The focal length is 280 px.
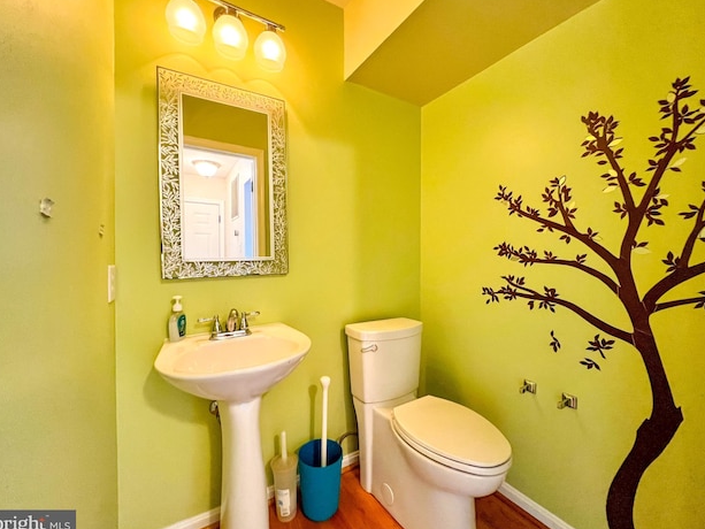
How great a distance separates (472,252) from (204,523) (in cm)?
175

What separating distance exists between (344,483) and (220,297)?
3.78 feet

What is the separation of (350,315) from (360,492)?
0.87 m

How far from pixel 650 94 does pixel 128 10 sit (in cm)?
187

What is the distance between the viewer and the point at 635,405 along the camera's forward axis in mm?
981

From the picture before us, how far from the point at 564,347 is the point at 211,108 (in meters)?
1.78

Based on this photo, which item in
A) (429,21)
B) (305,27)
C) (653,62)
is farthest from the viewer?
(305,27)

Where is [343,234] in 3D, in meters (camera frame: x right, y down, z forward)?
(-0.05, -0.16, 1.53)

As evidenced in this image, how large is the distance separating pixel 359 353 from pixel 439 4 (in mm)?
1477

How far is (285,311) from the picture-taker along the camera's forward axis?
138 centimetres

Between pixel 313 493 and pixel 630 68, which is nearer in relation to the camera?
pixel 630 68

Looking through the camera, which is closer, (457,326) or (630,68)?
(630,68)

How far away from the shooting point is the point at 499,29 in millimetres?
1170

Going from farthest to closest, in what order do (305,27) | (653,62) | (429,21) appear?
(305,27) > (429,21) > (653,62)

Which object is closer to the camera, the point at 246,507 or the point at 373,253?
the point at 246,507

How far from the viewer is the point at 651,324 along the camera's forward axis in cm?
95

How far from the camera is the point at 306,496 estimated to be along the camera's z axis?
125cm

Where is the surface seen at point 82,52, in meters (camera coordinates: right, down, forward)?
(-0.68, -0.54, 0.72)

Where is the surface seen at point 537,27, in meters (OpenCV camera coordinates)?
(0.76, -0.98, 1.16)

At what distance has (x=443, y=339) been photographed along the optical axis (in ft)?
5.49

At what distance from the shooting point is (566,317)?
115 cm

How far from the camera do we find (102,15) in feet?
2.96

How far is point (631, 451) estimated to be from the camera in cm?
99
